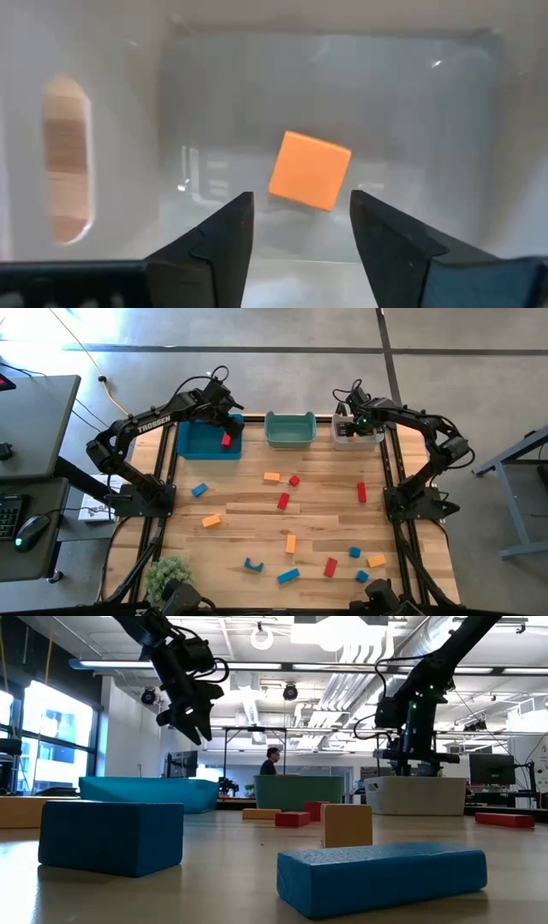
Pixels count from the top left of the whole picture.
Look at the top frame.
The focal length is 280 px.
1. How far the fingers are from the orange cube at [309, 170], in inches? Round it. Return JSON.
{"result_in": 1}
